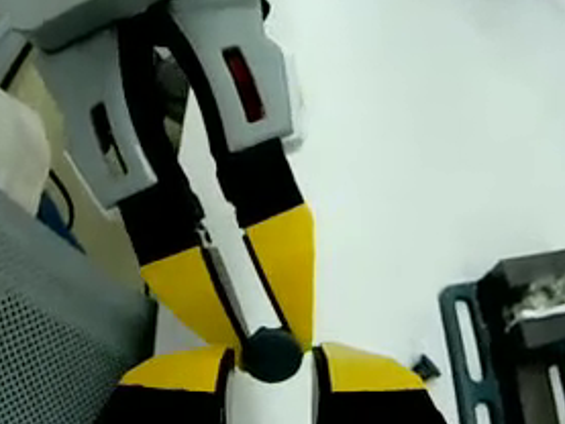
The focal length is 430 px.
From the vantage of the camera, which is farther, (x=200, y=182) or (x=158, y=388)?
(x=200, y=182)

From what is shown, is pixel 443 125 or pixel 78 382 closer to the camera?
pixel 78 382

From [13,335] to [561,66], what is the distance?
1.906ft

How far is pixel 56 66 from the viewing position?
126mm

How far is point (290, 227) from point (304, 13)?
1.372 ft

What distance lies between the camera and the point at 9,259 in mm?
186

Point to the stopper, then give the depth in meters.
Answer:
[276,353], 0.122 meters

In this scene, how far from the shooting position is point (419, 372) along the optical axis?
23.6 centimetres

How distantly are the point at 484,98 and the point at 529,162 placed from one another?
0.281 feet

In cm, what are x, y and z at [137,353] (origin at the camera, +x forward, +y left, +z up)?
(26.6, 9.4, -9.7)

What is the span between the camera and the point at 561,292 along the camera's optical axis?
0.713ft

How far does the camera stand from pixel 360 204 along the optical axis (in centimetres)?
31.7

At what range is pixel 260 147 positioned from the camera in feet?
0.422

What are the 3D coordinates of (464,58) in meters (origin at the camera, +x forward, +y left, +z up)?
(0.424, -0.202, 0.162)

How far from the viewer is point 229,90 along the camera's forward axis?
0.419 feet

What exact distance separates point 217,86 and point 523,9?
0.575 metres

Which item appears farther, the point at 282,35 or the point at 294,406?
the point at 282,35

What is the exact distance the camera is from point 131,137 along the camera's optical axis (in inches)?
5.06
